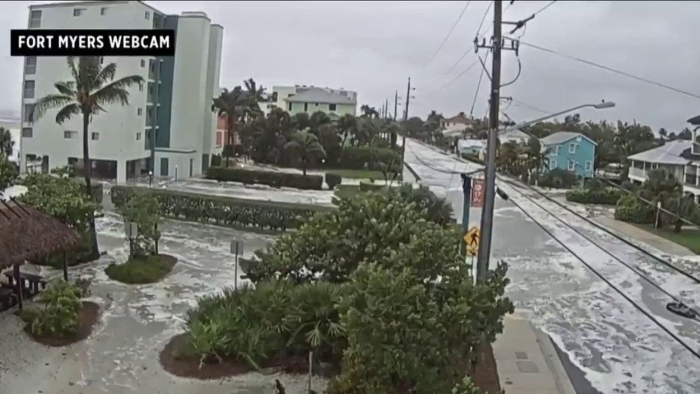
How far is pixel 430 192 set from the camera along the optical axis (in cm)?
1867

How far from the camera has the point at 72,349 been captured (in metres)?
10.2

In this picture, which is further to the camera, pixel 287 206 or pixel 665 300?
pixel 287 206

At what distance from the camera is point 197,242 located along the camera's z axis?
62.5 feet

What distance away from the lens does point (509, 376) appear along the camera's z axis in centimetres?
966

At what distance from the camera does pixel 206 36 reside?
105ft

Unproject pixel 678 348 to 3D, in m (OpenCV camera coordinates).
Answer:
(5.51, 2.55, 11.28)

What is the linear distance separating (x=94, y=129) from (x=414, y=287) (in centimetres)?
2641

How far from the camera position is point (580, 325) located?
12594mm

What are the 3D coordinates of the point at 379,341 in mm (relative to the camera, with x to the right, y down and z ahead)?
(315, 1538, 7145)

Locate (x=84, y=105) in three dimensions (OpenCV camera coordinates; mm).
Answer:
(-6300, -2168, 15930)

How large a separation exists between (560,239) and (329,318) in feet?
41.8

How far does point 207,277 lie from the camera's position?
15.1 metres

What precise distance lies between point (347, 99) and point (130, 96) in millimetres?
32572

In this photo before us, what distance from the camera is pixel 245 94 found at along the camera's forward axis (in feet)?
128

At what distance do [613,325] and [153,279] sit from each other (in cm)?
939

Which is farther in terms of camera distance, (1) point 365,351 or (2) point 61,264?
(2) point 61,264

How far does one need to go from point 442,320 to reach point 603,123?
28.5 feet

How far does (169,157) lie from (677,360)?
2665 cm

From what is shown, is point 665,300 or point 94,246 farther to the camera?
point 94,246

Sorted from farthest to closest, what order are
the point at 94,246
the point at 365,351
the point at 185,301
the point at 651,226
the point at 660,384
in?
the point at 651,226, the point at 94,246, the point at 185,301, the point at 660,384, the point at 365,351

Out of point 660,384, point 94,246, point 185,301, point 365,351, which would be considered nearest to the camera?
point 365,351

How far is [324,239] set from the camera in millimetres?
10055
